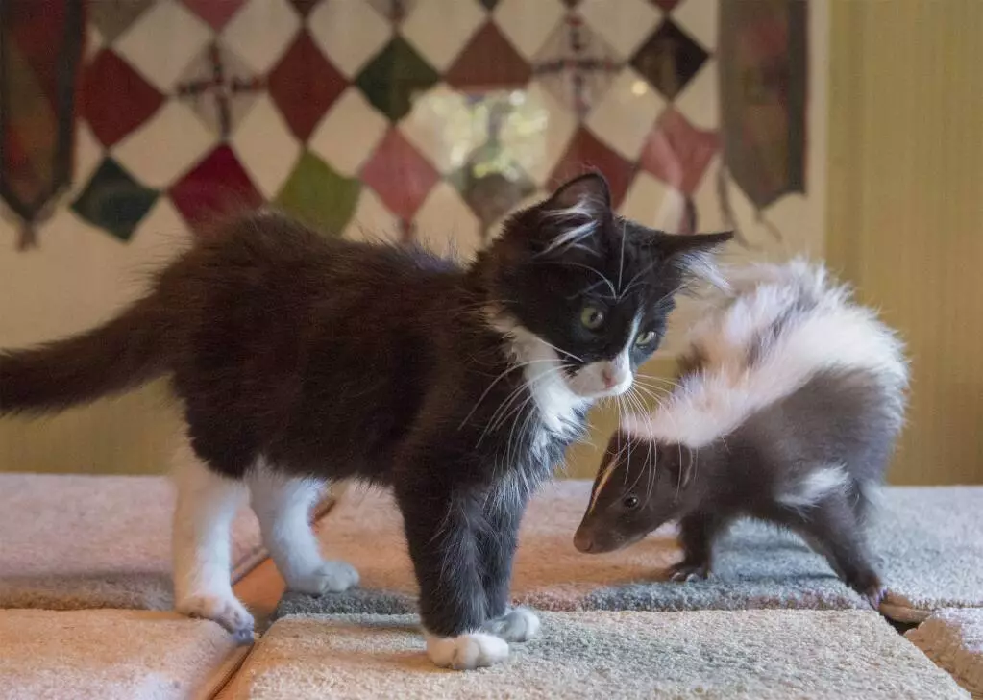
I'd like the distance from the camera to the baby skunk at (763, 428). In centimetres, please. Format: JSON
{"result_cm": 66}
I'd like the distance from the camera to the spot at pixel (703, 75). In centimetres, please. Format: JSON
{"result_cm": 91}
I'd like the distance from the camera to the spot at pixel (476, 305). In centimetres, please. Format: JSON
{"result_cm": 57}
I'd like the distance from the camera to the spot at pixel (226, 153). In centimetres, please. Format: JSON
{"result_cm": 91}
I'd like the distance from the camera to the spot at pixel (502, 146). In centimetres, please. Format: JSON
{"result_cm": 91}
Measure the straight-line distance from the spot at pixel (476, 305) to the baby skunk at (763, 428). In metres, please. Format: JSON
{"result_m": 0.17}
